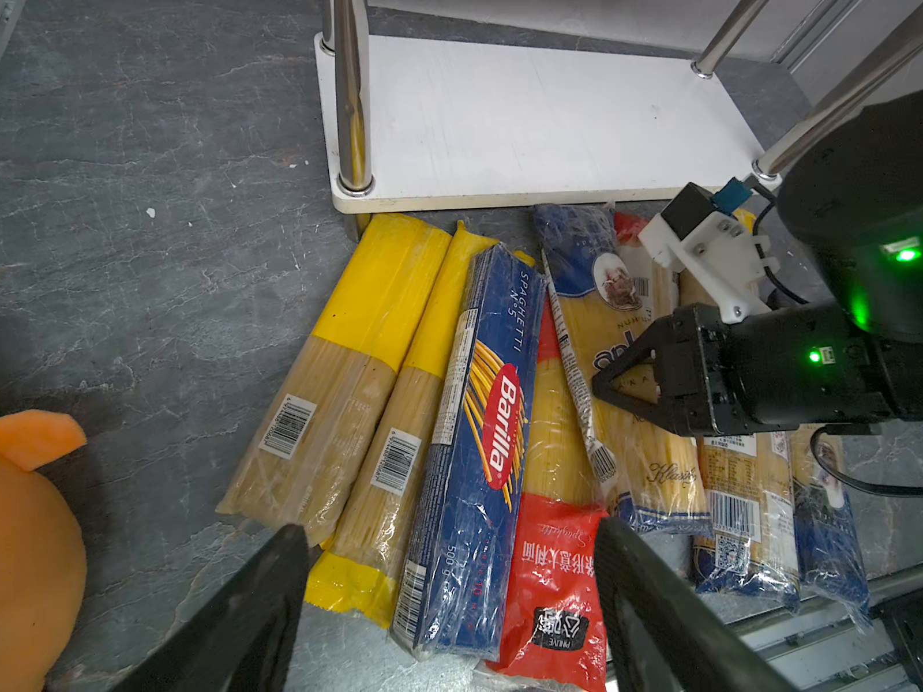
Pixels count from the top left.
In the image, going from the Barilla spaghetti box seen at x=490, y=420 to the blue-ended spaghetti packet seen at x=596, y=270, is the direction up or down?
up
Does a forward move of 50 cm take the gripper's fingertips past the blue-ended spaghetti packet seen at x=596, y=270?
yes
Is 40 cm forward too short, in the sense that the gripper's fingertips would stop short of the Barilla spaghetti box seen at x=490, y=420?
no
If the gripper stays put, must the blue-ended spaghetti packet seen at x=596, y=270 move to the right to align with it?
no
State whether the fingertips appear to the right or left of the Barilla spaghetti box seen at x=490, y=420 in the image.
left
